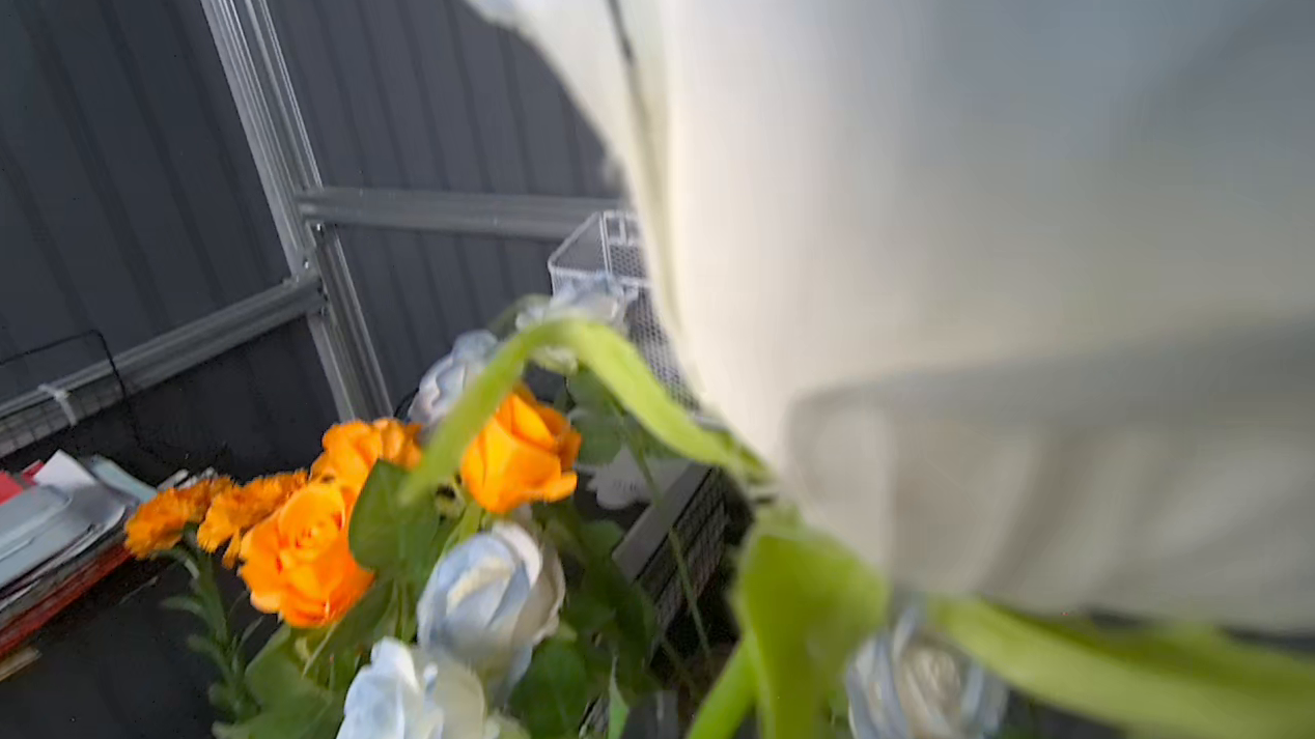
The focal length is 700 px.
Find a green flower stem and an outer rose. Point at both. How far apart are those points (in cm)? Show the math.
Green flower stem: at (724, 710), depth ≈ 8.8 cm
Outer rose: at (303, 576), depth ≈ 32.3 cm
Offset in the image plane ≈ 19.5 cm
Depth offset = 32.3 - 8.8 = 23.5 cm
Total distance = √(offset in the image plane² + depth offset²) = √(19.5² + 23.5²) = 30.5 cm
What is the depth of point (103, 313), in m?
0.643
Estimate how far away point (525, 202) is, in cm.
65.4
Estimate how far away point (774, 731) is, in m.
0.085
